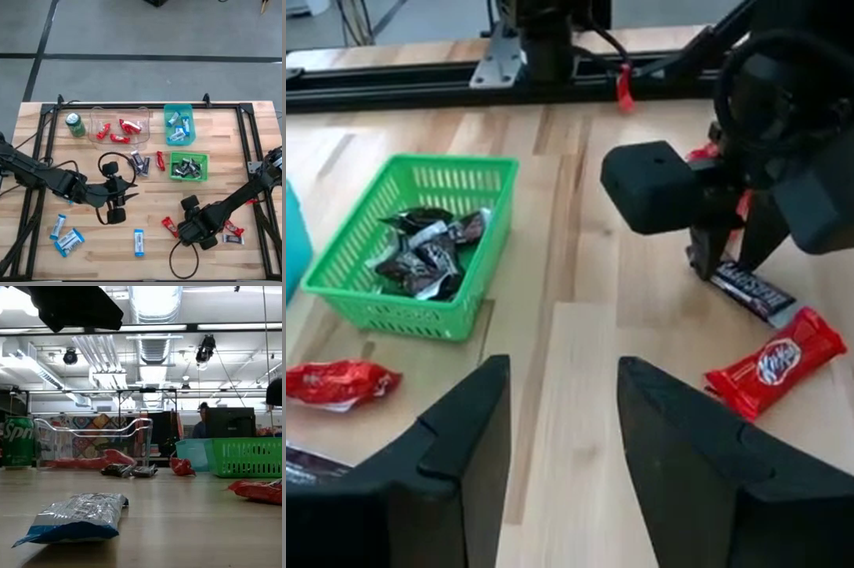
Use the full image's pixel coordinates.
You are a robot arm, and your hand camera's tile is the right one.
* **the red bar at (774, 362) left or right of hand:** Right
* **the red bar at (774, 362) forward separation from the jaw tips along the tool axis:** 169 mm
